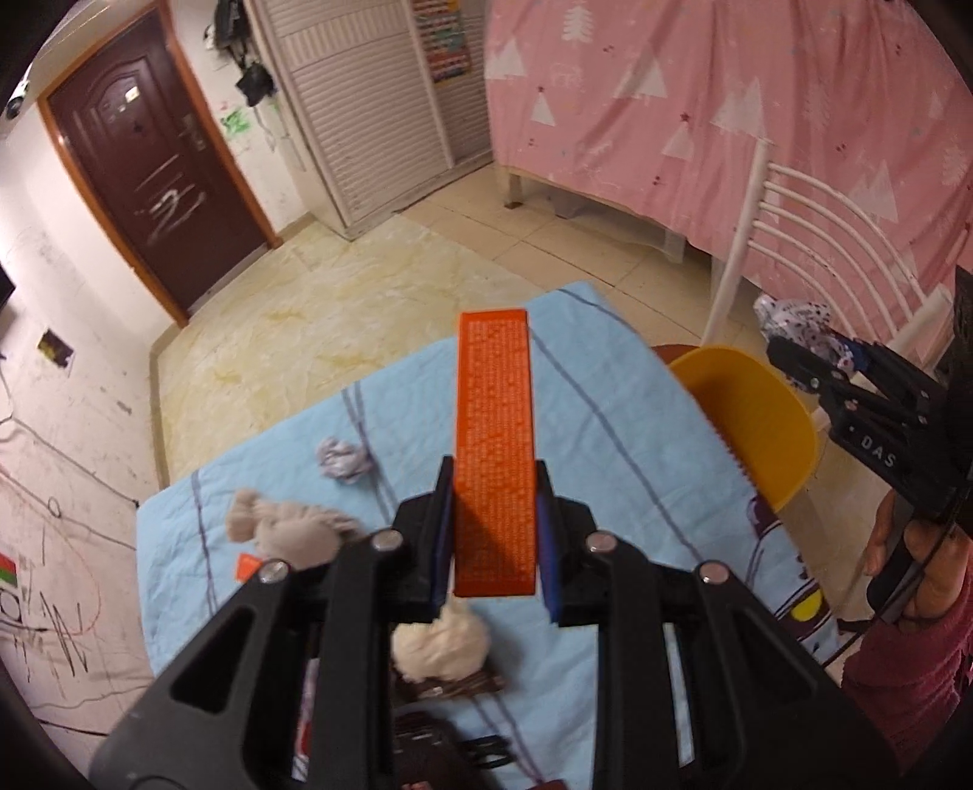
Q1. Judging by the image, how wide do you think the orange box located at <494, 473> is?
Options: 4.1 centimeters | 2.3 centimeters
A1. 2.3 centimeters

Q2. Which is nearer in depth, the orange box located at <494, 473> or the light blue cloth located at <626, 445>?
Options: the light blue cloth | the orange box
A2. the orange box

